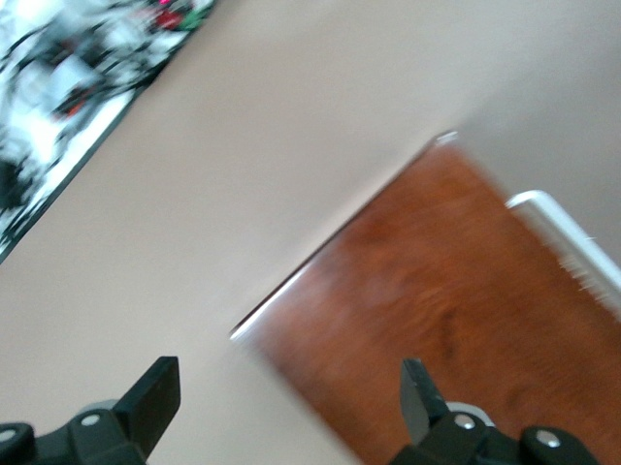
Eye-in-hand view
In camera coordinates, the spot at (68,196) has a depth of 0.597 m.
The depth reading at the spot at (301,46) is 0.513 m.
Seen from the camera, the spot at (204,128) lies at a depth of 0.548 m.
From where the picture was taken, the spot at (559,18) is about 0.464 m away.
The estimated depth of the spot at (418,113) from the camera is 0.501 m.
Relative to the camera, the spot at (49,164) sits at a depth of 0.576 m.
